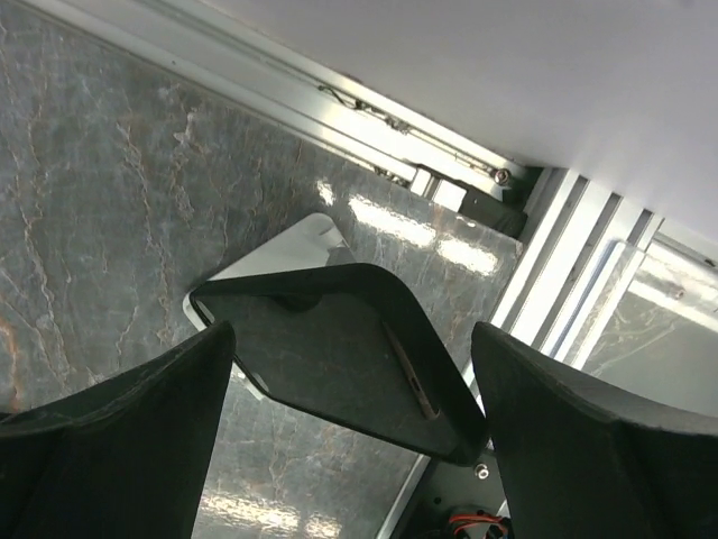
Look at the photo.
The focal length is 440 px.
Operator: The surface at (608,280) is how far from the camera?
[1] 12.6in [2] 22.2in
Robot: 1
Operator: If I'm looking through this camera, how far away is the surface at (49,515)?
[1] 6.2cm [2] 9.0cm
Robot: 1
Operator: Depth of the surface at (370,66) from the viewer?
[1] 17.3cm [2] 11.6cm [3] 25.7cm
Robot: 3
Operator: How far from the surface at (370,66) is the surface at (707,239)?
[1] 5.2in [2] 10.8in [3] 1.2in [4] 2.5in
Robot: 2
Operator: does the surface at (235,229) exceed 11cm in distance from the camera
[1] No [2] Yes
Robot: 2
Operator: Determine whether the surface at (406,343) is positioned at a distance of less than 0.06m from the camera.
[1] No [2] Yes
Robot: 1
